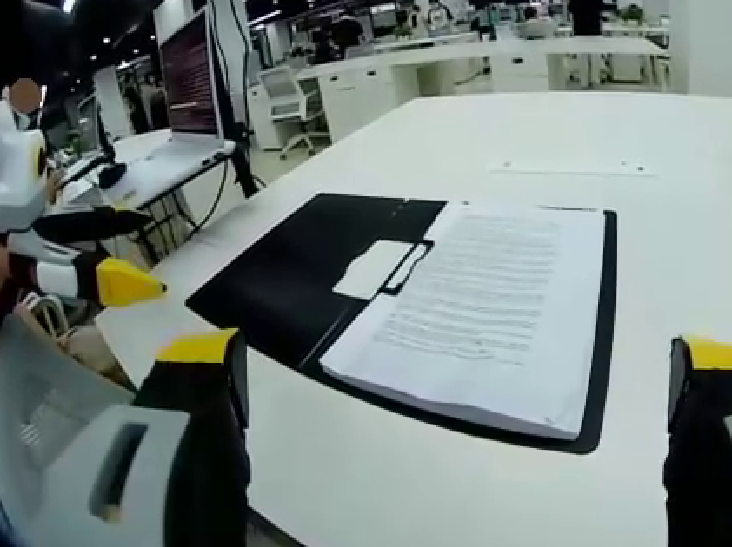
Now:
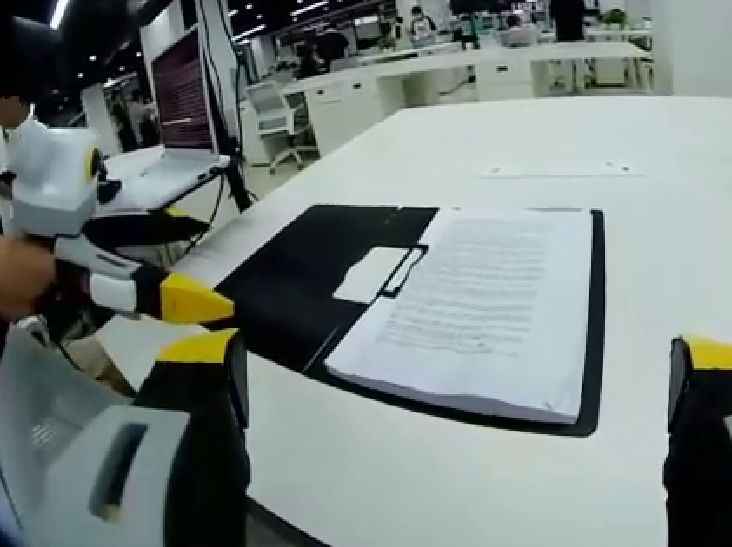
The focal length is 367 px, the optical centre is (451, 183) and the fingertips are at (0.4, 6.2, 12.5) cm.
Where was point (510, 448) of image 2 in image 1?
[510, 462]
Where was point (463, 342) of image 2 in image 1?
[464, 347]
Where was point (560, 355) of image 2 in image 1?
[565, 365]
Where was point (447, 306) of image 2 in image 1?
[449, 307]
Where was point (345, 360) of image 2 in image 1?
[341, 359]
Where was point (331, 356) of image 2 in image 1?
[327, 355]
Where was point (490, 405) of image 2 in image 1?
[490, 416]
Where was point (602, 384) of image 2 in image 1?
[606, 399]
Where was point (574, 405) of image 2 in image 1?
[576, 421]
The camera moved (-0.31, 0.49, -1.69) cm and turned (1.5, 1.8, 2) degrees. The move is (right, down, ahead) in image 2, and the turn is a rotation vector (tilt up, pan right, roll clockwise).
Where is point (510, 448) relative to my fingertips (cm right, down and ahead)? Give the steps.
Same point in image 1: (510, 462)
Lens distortion: too large to triangulate
Depth by eye ≈ 20.2 cm
Right of the camera ≈ 4.1 cm
Down from the camera ≈ 18.3 cm
From the fingertips = (right, down, depth) - fingertips = (4.1, 18.3, 20.2) - (0.4, 6.2, 12.5) = (3.7, 12.1, 7.7) cm
Is that point where the fingertips would close? no
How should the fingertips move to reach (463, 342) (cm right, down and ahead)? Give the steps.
Same point in image 1: (464, 347)
Lens distortion: small
Corrected for the turn = (464, 347) rotated by (-1.5, -1.8, -2) degrees = (459, 358)
Parallax in y = 358 - 342 = 16 px
Pixels from centre = 358 - 183 = 175 px
Depth = (focal length · move down - pixels from centre · move ahead) / parallax = (367 · 0.49 - 175 · (-1.69)) / 16 = (179.83 - (-295.75)) / 16 = 475.58 / 16 = 29.7 cm
Right of the camera ≈ 1.0 cm
Down from the camera ≈ 13.9 cm
From the fingertips = (right, down, depth) - fingertips = (1.0, 13.9, 29.7) - (0.4, 6.2, 12.5) = (0.6, 7.7, 17.2) cm
Is that point where the fingertips would close? no
